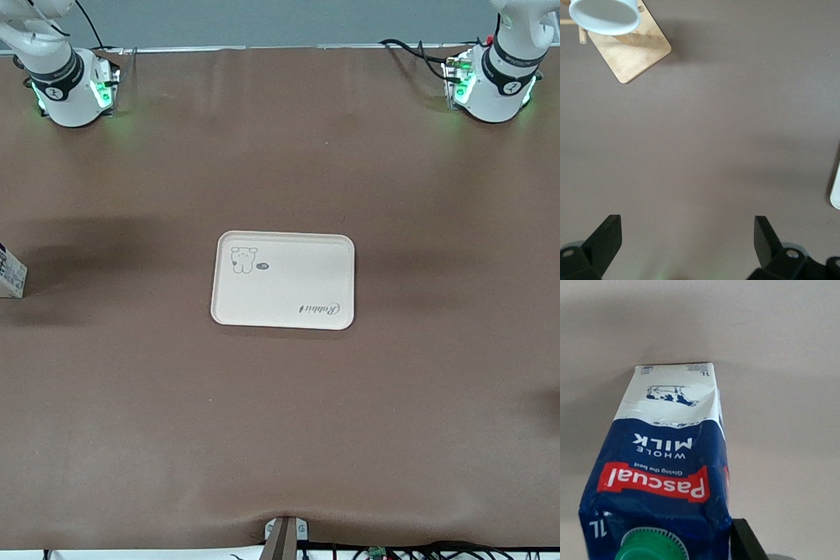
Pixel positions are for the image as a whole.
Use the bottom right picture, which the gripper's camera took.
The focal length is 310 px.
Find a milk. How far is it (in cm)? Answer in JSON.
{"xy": [666, 474], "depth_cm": 14.6}
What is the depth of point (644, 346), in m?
0.288
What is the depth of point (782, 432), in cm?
32.2
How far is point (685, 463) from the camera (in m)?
0.153
